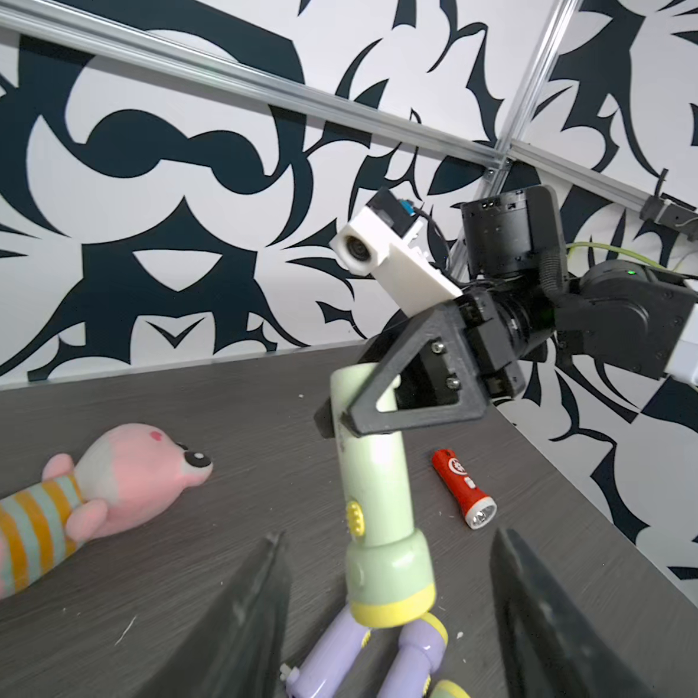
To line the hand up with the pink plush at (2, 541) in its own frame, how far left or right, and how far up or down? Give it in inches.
12.2 in left, 7.9 in down
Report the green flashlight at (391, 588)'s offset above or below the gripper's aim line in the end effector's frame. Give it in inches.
4.3 in down
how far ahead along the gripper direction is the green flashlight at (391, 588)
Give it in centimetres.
6.0 cm
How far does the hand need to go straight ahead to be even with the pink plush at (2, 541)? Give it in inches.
6.0 in
